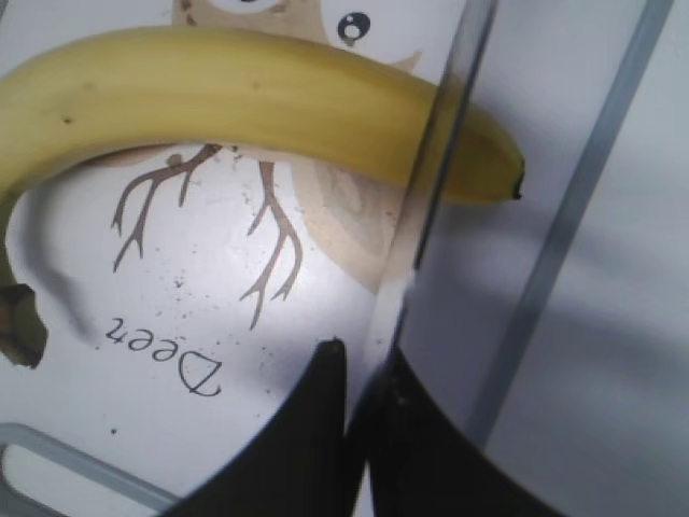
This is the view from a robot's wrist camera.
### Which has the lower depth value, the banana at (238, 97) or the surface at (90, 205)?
the banana at (238, 97)

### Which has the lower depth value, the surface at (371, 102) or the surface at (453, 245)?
the surface at (371, 102)

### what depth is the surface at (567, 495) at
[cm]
18.5 cm

